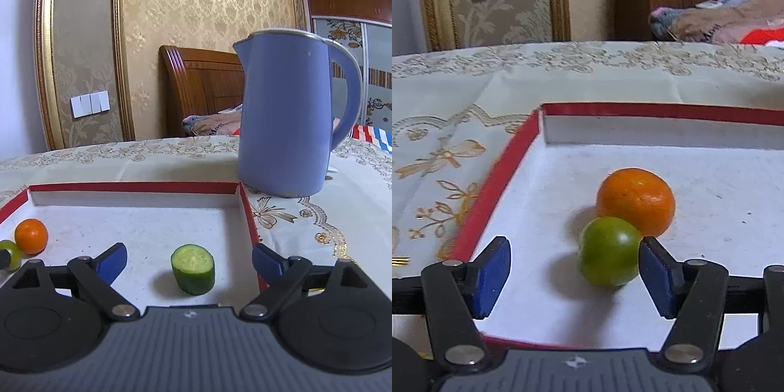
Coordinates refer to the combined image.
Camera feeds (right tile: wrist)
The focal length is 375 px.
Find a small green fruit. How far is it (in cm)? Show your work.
Position in the image: (610, 258)
Edges: (605, 287), (613, 217)
Size in pixels = √((613 − 605)² + (287 − 217)²) = 70 px
Actual size ≈ 3.4 cm
Distance = focal length × actual size / size in pixels = 375 × 3.4 / 70 = 18.2 cm
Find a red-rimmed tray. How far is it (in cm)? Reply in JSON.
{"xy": [709, 113], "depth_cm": 27.3}
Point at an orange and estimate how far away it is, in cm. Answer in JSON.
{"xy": [635, 201], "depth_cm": 19.1}
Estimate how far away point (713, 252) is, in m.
0.194
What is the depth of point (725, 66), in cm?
45.8
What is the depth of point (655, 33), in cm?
106.5
